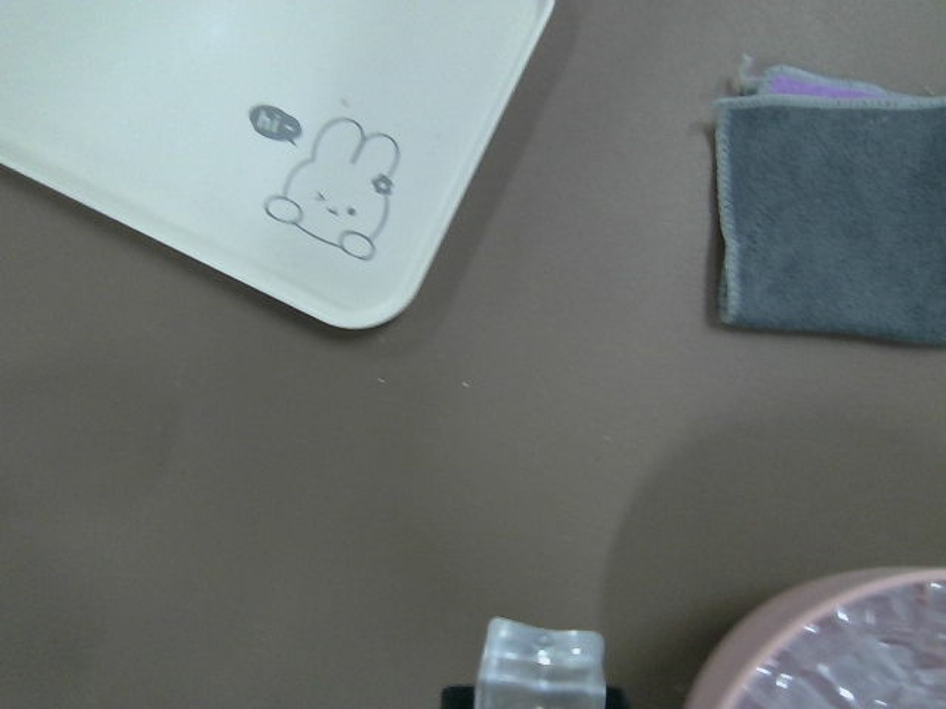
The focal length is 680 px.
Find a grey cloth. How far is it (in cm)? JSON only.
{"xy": [835, 214], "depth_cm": 33.6}
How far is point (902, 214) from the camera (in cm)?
33.5
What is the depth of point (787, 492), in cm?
33.5
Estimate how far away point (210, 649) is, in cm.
33.2
